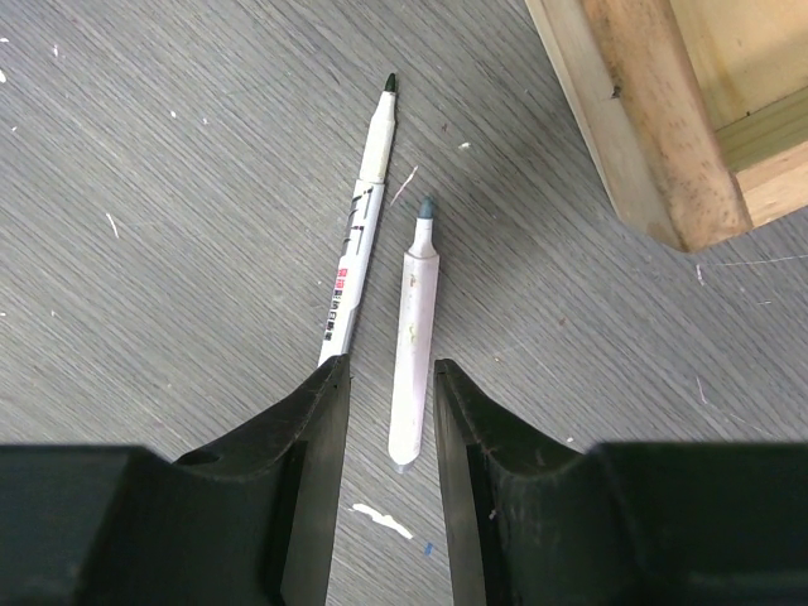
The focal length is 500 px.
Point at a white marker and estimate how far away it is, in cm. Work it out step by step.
Location: (419, 280)
Edges: (398, 333), (431, 336)
Size in the image = √((431 - 398)² + (336 - 333)²) = 33 px
True size ≈ 1.2 cm
Depth = focal length · true size / size in the image = 500 · 1.2 / 33 = 18.2 cm
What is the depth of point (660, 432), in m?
0.199
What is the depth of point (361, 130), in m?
0.170
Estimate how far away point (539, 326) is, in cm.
18.8
